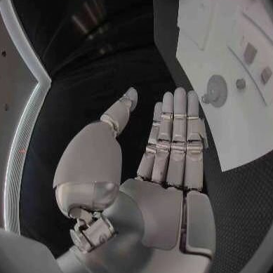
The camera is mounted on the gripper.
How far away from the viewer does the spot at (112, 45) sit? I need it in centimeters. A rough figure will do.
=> Maybe 101 cm.
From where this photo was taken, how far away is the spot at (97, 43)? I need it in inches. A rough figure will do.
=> It's about 36 in away.
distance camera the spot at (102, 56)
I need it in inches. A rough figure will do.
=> About 44 in from the camera.
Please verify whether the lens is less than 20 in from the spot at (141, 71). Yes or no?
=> No.
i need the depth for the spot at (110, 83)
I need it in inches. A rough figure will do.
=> It's 38 in away.
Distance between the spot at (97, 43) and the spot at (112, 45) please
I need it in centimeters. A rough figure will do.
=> Somewhere around 20 cm.
